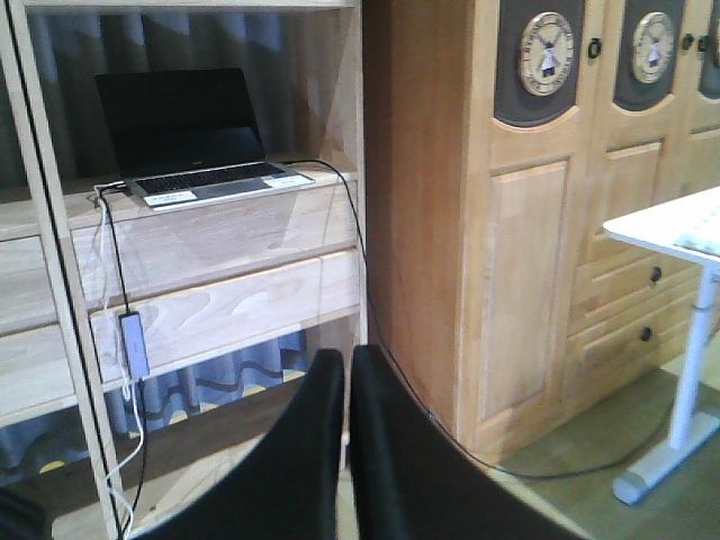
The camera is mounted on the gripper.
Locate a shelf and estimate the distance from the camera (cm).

column 226, row 305, 108.6 cm

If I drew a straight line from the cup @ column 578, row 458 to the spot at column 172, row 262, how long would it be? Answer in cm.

I don't see the cup anywhere in the frame.

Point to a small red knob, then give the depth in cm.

I can't answer that: there isn't a small red knob in the photo.

